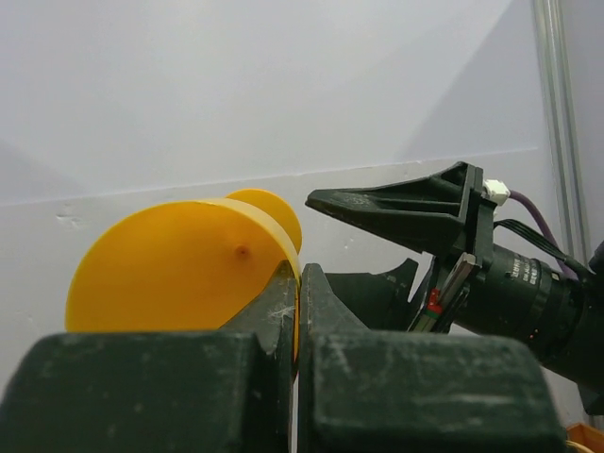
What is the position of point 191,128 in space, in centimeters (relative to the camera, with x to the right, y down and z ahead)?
(-16.0, -14.3, 53.0)

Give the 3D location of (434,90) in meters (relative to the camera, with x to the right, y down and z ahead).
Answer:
(0.226, -0.236, 0.629)

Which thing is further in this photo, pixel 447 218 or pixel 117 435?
pixel 447 218

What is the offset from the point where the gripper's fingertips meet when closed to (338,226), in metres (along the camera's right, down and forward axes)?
(0.059, -0.020, 0.435)

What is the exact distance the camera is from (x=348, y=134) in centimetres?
59.0

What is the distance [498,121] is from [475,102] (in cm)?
5.8

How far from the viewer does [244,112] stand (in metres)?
0.549

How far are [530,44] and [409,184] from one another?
2.175ft

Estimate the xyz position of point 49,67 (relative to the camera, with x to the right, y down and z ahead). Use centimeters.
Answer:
(-33.5, -21.3, 48.5)

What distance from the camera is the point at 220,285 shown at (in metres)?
0.134

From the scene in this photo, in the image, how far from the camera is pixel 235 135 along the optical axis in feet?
1.789

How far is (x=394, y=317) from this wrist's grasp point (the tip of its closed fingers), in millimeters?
118

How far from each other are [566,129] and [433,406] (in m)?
0.820

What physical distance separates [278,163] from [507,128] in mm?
430

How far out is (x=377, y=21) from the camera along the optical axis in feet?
1.983

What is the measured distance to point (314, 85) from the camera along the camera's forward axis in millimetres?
577

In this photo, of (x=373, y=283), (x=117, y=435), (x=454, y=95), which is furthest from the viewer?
(x=454, y=95)

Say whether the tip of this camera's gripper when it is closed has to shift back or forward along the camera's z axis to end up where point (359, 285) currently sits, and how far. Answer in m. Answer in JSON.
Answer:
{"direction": "forward", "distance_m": 0.105}

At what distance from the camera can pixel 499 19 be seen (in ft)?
2.177

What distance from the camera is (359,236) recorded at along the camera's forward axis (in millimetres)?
593

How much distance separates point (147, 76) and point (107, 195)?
0.176 metres

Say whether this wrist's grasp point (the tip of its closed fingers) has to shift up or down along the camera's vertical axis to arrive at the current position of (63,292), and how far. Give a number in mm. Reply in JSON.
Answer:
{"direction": "down", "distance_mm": 67}

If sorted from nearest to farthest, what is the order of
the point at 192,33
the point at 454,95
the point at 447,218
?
the point at 447,218, the point at 192,33, the point at 454,95

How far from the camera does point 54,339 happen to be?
0.034m

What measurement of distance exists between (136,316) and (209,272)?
0.094 feet

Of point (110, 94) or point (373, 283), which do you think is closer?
point (373, 283)

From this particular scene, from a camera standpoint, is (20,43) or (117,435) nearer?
(117,435)
